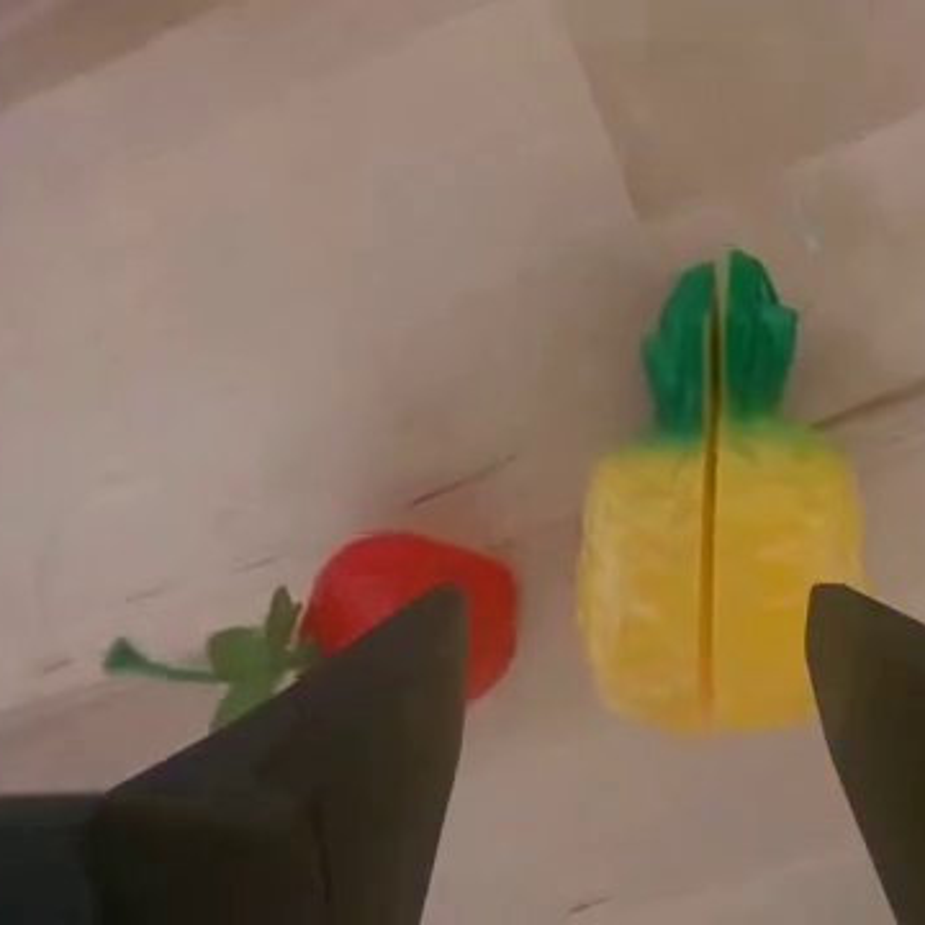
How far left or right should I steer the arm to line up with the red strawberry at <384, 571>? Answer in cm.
4.3 cm left
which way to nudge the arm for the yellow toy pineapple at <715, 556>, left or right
right
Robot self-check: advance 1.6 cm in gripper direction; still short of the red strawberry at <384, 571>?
yes
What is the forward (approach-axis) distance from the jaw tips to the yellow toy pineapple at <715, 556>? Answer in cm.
approximately 1.8 cm
